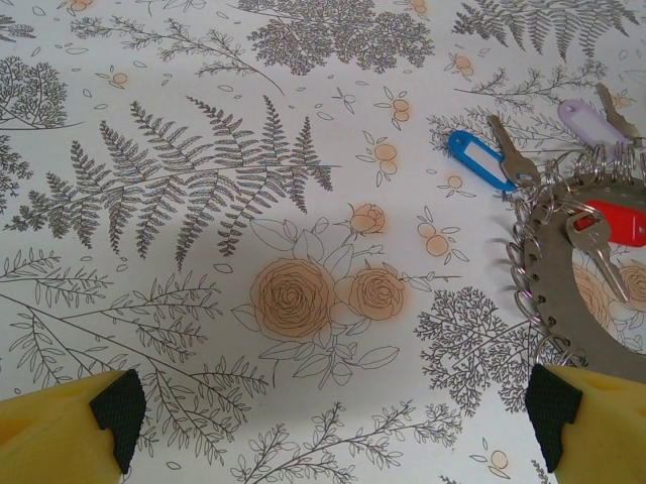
[request] Quick one, camera's view: which side of the red-tagged key at [614, 221] is closer to the gripper, left or right?
[reply] left
[request] Does a band rising from the image's bottom edge touch the lilac-tagged key at [590, 119] before it touches the red-tagged key at [614, 221]?
[reply] no
[request] If this photo were turned upside down, which would then appear higher in it: the red-tagged key at [614, 221] or the lilac-tagged key at [590, 119]?
[reply] the red-tagged key
[request] Which has fewer pixel columns between it and the image's left edge: the red-tagged key at [614, 221] or the blue-tagged key at [476, 158]?
[reply] the blue-tagged key
[request] In a horizontally flipped copy of this photo, is the blue-tagged key at [476, 158] to the left or right of the lilac-tagged key at [590, 119]?
[reply] right
